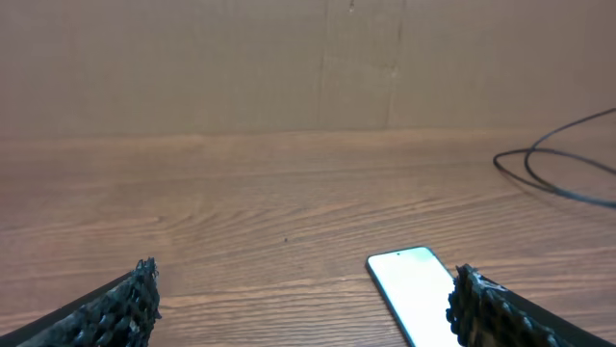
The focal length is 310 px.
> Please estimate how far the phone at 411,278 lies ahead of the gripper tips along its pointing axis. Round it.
About 0.16 m along the axis.
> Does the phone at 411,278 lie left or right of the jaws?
Hmm, right.
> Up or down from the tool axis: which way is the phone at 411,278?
Shift down.
